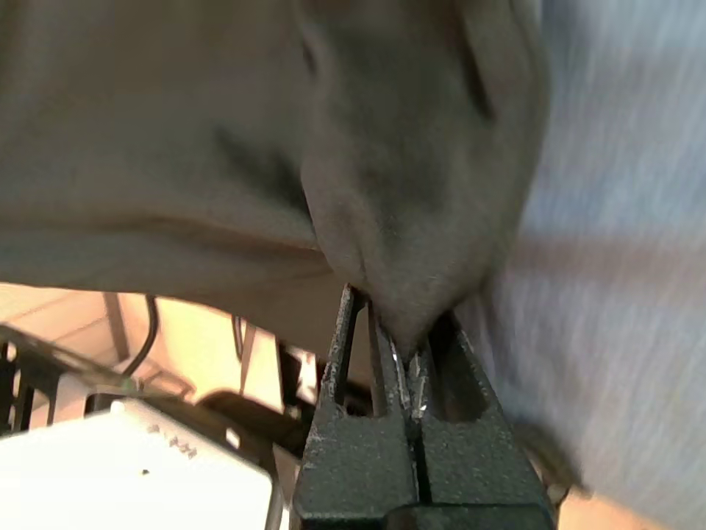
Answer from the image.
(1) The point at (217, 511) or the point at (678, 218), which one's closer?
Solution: The point at (678, 218)
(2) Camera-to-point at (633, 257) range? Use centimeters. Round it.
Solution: 13 centimeters
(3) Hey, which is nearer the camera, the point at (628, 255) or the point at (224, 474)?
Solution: The point at (628, 255)
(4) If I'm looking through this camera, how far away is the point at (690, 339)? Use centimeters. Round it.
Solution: 13 centimeters
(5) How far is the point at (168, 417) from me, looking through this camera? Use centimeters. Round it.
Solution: 39 centimeters
